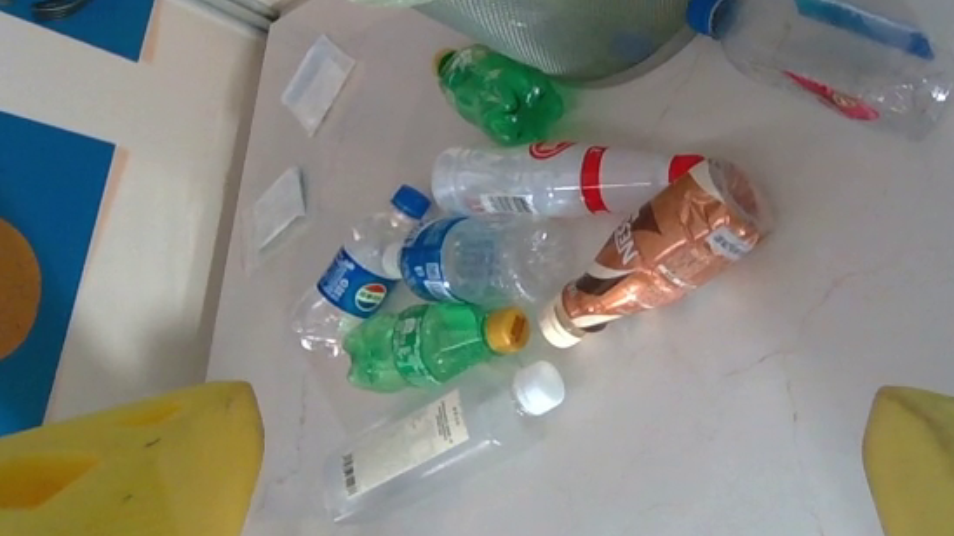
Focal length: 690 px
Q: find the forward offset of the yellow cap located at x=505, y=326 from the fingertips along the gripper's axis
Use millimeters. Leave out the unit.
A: 292
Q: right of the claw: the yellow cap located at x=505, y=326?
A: no
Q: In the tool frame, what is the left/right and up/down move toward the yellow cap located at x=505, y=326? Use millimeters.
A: left 36, down 223
